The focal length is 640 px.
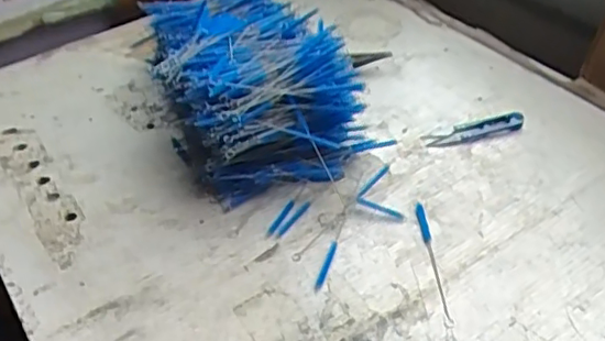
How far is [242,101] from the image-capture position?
0.568 m

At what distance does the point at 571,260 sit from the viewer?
53.0 cm

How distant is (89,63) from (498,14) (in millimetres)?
602

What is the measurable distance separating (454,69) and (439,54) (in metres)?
0.044

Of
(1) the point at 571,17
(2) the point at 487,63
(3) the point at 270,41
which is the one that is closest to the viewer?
(3) the point at 270,41

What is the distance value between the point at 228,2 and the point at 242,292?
39.1 centimetres

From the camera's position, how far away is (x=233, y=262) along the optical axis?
54.6cm

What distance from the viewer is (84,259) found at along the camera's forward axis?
1.835 feet

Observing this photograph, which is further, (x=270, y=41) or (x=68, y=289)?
(x=270, y=41)

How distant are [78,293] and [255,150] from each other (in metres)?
0.193

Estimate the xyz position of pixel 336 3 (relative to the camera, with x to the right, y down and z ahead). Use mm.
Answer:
(44, -221, 852)

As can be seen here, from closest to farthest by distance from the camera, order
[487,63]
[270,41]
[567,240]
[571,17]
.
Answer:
[567,240]
[270,41]
[487,63]
[571,17]

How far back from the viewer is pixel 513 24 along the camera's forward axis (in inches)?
37.86

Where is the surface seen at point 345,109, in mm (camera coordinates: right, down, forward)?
(41, -57, 604)

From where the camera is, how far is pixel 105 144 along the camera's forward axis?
0.693 m

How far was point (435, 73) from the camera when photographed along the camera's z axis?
74.9 centimetres

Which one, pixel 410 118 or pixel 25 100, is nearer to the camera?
pixel 410 118

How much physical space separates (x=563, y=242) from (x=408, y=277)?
138 mm

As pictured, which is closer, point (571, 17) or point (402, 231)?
point (402, 231)

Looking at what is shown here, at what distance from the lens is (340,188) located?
598 mm

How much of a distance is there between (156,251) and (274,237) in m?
0.103

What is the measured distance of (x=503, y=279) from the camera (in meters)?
0.520

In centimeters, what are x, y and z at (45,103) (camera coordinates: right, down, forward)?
(-30.9, -8.0, 77.2)
